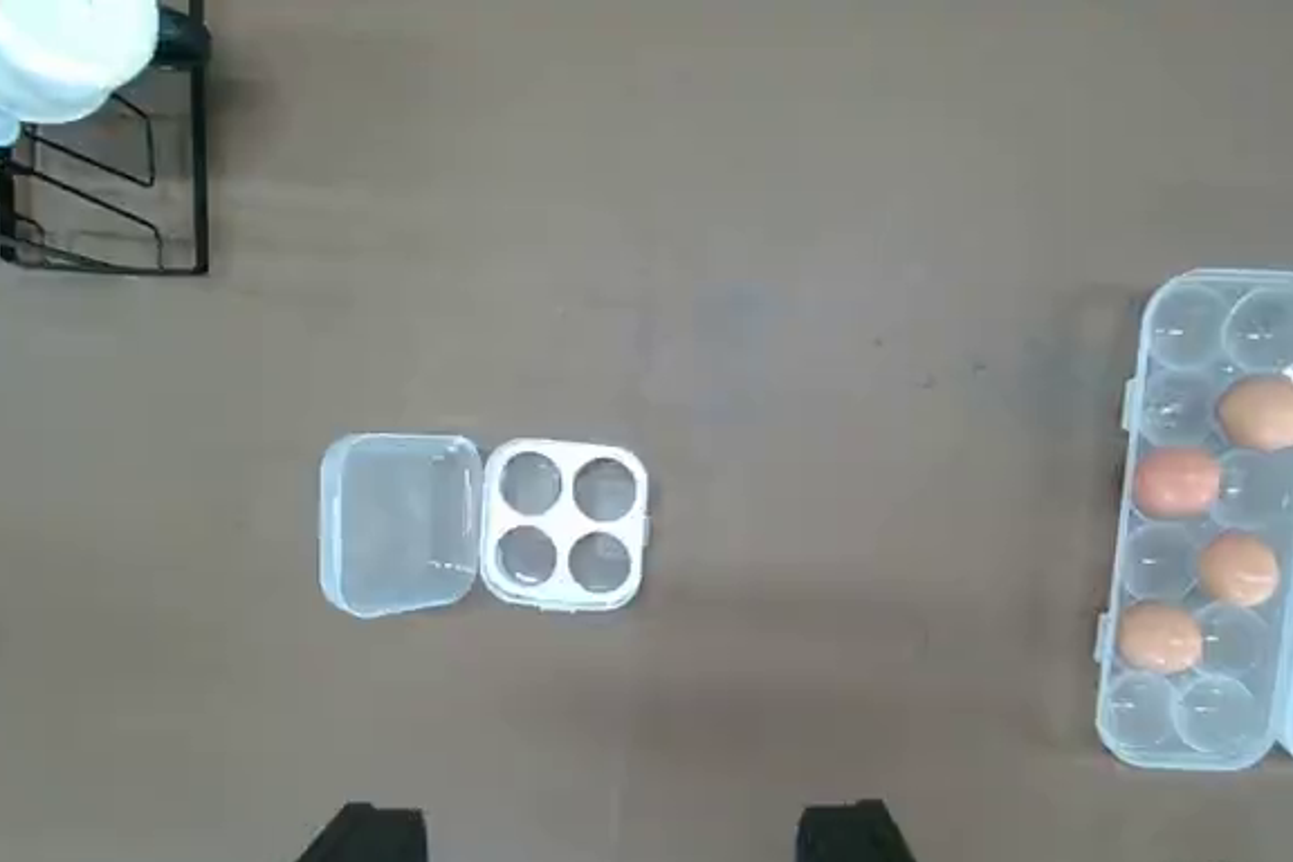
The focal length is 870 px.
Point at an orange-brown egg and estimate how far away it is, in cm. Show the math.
Pixel: (1157, 638)
Opposite edges: (1159, 604), (1159, 672)
Span in pixels = 672 - 604 = 68 px
Physical span ≈ 4.1 cm
Distance = focal length · physical span / span in pixels = 870 · 4.1 / 68 = 52.5 cm
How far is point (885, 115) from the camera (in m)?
0.530
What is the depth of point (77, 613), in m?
0.597
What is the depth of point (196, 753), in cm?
60.9
